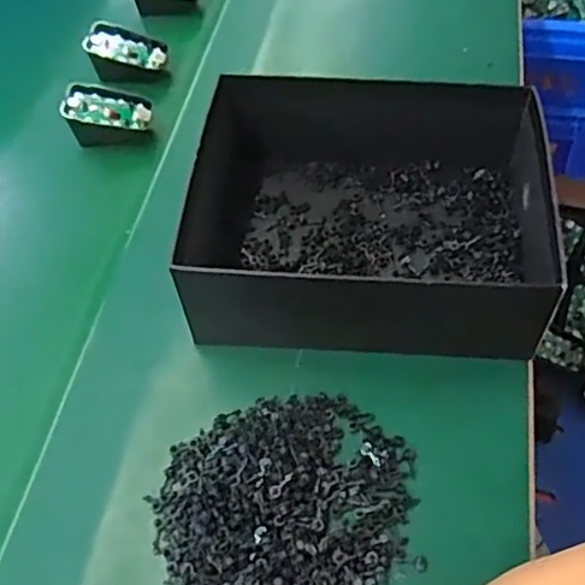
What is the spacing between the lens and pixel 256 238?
0.512 m

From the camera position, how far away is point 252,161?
0.545 meters

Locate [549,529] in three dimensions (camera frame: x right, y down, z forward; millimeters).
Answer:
(235, 216, 601)

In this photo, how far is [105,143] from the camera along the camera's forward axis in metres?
0.602

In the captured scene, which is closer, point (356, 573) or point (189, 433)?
point (356, 573)

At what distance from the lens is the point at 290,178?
1.801 ft

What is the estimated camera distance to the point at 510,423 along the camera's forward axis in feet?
1.376

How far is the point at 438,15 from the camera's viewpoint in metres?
0.668

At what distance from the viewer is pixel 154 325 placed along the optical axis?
482 millimetres

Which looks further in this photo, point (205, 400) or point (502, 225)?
point (502, 225)

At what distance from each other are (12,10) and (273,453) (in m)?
0.575

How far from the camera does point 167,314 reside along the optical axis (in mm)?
487

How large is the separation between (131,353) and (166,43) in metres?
0.335

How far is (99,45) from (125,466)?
1.246 feet

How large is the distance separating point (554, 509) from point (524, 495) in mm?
258

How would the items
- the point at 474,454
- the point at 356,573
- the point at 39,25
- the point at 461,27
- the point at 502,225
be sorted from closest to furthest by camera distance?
the point at 356,573 → the point at 474,454 → the point at 502,225 → the point at 461,27 → the point at 39,25

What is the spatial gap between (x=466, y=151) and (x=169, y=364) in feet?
0.935

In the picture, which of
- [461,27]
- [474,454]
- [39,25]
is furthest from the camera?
[39,25]

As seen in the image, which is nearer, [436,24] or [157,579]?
[157,579]

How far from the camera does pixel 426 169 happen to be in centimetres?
53.5

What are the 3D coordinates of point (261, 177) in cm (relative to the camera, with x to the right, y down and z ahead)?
(-2.4, -9.2, 55.0)

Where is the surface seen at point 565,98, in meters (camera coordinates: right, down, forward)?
(0.386, -0.275, 0.934)

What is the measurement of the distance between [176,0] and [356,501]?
520 mm
